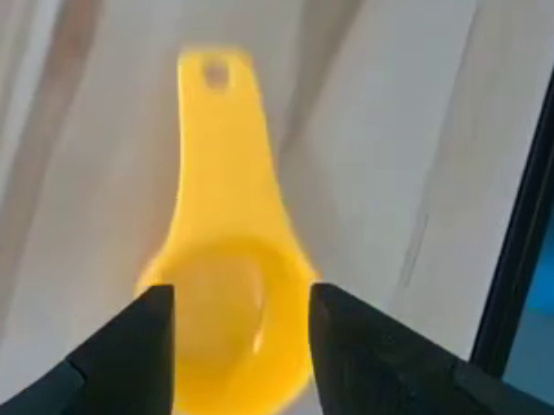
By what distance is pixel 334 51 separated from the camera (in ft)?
0.87

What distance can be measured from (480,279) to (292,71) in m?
0.14

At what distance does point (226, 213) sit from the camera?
8.17 inches

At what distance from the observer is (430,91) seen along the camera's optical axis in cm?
28.5

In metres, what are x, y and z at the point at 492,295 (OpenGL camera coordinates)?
(0.105, -0.044, -0.309)

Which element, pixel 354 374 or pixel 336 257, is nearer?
pixel 354 374

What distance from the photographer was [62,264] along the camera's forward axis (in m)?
0.23

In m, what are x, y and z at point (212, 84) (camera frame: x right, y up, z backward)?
(-0.024, 0.045, -0.217)

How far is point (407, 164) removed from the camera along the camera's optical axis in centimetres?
28.3

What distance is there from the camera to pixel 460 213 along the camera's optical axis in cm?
29.7

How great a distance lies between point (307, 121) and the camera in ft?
0.86

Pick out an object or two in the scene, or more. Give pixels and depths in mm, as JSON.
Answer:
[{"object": "yellow cup", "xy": [226, 315], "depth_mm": 231}]

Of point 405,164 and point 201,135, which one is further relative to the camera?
point 405,164

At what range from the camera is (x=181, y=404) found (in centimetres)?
20.8

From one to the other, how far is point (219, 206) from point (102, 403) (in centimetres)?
14.7

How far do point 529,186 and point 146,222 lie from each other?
0.19 m

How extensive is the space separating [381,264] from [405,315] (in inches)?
1.13

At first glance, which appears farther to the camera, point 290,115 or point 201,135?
point 290,115
